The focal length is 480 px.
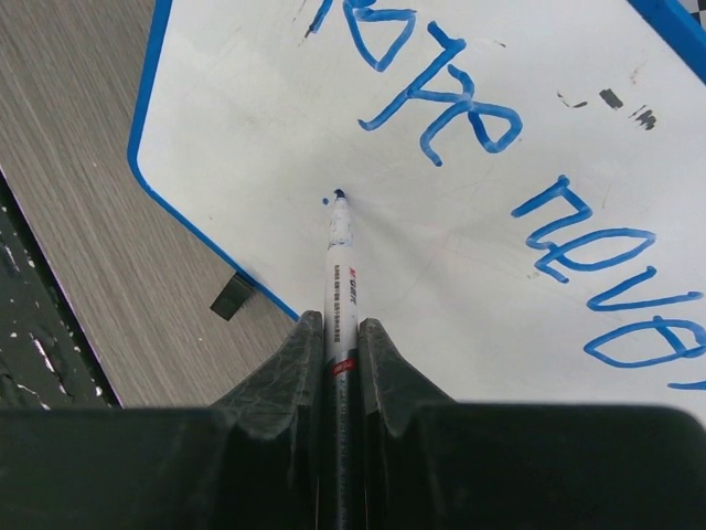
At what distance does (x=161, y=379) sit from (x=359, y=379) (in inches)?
7.81

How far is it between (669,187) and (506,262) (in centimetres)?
5.6

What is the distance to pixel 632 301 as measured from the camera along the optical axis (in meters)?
0.158

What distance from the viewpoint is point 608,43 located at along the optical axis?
11.5 cm

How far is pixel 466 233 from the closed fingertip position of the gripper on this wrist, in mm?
59

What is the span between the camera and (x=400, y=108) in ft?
0.501

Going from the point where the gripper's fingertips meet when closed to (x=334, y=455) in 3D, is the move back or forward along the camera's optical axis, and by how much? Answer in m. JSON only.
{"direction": "back", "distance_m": 0.043}

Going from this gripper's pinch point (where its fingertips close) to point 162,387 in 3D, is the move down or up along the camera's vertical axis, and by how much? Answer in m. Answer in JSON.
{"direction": "down", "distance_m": 0.052}

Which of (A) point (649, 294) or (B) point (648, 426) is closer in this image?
(B) point (648, 426)

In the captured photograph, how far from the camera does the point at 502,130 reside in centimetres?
14.2

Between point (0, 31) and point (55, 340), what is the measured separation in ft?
0.566

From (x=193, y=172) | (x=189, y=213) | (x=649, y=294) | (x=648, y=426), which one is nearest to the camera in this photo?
(x=648, y=426)

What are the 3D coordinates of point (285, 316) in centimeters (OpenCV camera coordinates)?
(-4.0, 3.1, 28.4)

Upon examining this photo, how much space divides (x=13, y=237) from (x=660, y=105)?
0.305 meters

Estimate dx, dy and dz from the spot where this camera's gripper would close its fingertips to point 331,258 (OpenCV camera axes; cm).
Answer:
(-0.4, -2.2, 0.8)

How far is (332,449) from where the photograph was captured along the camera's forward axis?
0.351ft

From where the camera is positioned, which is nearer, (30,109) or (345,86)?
(345,86)

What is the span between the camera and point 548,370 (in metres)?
0.197

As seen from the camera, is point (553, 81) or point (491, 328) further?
point (491, 328)

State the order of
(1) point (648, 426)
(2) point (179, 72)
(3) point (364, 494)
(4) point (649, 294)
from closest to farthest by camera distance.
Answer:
(1) point (648, 426) < (3) point (364, 494) < (4) point (649, 294) < (2) point (179, 72)

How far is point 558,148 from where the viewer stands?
137 mm

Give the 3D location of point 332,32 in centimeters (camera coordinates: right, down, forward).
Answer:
(-0.6, -7.1, 14.7)

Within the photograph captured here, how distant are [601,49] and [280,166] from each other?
0.121 m

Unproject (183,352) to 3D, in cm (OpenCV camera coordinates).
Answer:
(-10.0, 5.2, 28.0)

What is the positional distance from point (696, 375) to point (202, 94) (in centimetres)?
21.1

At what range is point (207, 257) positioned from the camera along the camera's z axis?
0.280 meters

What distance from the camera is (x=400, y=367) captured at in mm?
102
